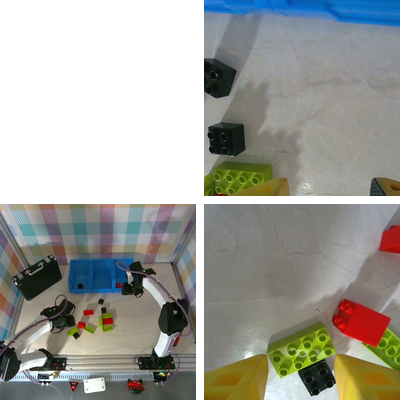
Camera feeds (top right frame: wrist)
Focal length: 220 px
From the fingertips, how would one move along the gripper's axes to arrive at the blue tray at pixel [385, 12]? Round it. right by 4 cm, up by 7 cm, forward by 9 cm
